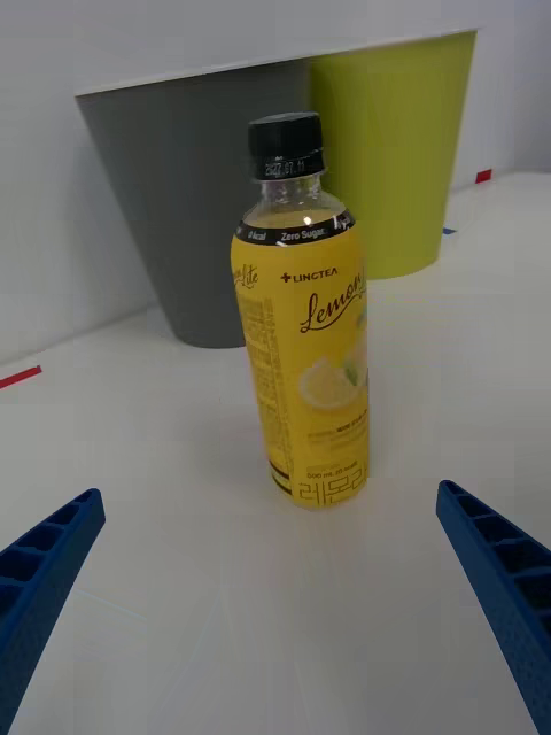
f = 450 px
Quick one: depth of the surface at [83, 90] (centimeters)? Maybe 41.8cm.
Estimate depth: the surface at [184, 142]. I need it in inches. Roughly 12.8in.
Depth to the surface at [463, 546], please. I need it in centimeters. It's roughly 11.8cm from the lens.
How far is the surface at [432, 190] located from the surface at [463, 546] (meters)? It comes to 0.447m.
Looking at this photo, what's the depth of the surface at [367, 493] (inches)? I'd say 10.9in.
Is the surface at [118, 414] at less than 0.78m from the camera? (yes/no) yes
